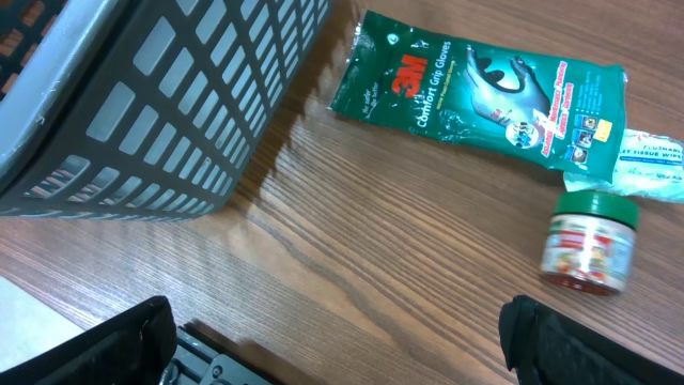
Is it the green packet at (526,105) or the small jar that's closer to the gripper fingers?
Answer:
The small jar
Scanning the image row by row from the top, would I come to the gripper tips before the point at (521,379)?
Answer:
Yes
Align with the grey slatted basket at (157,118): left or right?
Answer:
Left
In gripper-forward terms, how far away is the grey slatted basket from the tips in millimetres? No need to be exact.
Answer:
114 millimetres
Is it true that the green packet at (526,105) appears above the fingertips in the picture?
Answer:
Yes
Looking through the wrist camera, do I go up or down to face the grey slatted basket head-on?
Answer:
Up
